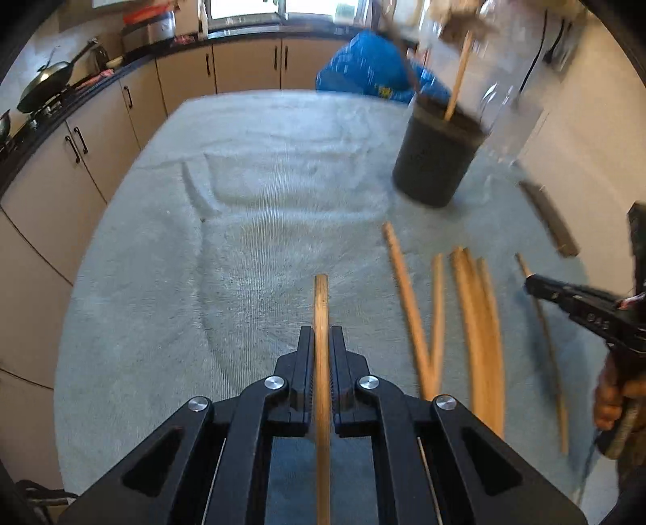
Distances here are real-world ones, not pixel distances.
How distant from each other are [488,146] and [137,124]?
1412 millimetres

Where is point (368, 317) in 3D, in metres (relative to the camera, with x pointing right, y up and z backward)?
(0.033, -0.034, -0.172)

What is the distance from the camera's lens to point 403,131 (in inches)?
13.10

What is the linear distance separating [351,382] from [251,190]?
0.20 meters

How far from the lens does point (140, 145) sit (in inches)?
35.37

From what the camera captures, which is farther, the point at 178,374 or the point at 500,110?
the point at 500,110

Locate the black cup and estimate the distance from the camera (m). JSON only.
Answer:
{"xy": [436, 160], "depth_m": 0.196}

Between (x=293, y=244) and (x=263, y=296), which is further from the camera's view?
(x=293, y=244)

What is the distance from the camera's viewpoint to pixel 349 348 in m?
0.16

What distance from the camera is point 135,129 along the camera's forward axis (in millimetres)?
811

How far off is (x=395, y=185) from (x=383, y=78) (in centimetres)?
58.2

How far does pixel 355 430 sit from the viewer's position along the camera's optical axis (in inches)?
2.52

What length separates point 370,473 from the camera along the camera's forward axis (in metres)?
0.12

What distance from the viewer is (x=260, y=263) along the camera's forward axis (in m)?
0.18

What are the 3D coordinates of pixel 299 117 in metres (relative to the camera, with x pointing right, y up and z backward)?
(-0.032, 0.223, -0.315)

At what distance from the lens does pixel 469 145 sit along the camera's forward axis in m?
0.17

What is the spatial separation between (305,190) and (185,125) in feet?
0.81

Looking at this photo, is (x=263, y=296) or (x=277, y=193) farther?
(x=277, y=193)
